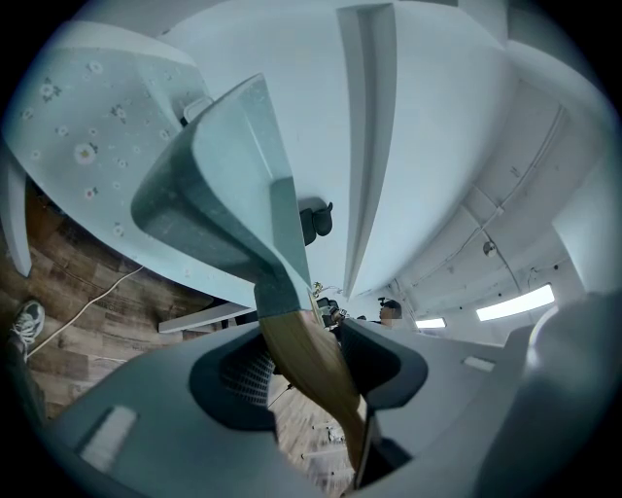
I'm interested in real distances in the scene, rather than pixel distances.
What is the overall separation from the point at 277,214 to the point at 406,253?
8.773ft

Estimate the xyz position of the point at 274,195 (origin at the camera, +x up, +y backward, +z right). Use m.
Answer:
(0.079, -0.205, -0.053)

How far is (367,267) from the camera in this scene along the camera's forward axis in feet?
6.897

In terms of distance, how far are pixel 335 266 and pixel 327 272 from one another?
0.171 m

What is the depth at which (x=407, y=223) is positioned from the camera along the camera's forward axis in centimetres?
138.0

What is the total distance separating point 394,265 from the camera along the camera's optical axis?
8.521 feet

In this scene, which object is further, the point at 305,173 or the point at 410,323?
the point at 410,323

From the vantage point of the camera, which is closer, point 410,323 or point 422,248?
point 422,248

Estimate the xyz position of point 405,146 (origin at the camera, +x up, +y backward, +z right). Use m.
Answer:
(0.566, -0.621, 0.520)

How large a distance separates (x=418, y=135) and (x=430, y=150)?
19.6 cm

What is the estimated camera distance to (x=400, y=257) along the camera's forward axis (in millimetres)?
2323

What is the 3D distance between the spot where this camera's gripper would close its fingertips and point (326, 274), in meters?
2.107

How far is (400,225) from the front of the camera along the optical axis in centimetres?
135.8

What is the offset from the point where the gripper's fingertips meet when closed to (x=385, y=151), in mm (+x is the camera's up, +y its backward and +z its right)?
(588, -548, 397)

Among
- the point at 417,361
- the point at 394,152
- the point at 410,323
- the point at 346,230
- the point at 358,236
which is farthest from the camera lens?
the point at 410,323

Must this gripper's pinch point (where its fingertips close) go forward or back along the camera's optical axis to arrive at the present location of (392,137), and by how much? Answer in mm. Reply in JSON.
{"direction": "forward", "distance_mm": 455}

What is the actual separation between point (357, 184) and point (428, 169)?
55.4 cm

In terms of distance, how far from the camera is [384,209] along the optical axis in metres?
1.045

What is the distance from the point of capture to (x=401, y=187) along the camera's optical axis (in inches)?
35.07

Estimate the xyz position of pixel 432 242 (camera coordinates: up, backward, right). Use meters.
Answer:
(0.128, -2.279, 2.289)

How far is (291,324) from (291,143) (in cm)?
78.6

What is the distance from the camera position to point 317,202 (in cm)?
99.5

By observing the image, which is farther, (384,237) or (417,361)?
(384,237)

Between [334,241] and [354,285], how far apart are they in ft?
5.303

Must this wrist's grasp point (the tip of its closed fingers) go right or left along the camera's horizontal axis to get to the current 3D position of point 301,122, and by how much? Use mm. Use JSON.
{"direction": "left", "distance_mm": 49}

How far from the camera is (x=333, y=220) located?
1.213m

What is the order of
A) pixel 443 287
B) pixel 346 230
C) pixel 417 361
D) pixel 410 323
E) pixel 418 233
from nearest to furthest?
1. pixel 417 361
2. pixel 346 230
3. pixel 418 233
4. pixel 443 287
5. pixel 410 323
